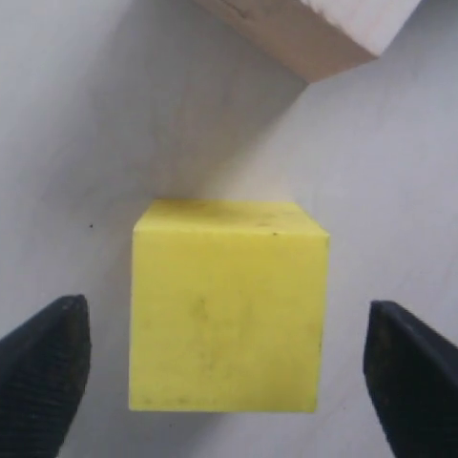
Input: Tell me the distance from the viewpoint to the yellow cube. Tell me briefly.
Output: 5.4 inches from the camera.
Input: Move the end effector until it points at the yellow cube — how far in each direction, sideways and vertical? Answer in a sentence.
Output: Go 0.1 inches left and 0.2 inches up.
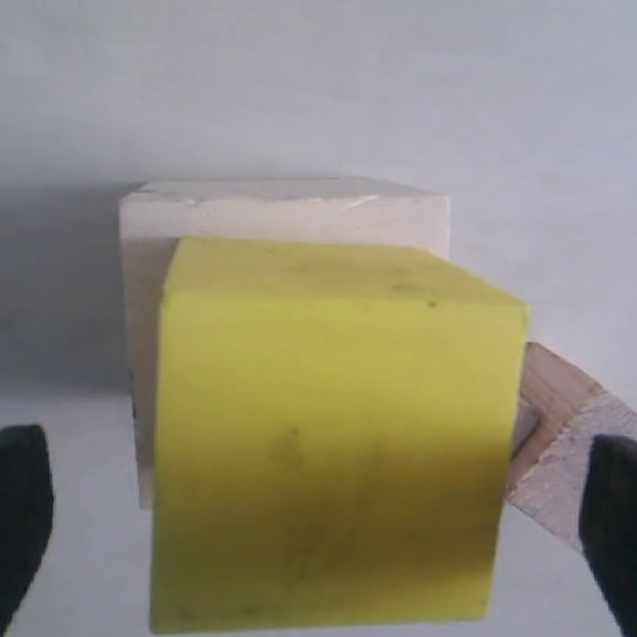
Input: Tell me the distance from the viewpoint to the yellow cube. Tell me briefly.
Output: 4.1 inches from the camera.
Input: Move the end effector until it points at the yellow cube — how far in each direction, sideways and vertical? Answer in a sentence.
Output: Go 0.1 inches right and 0.9 inches up.
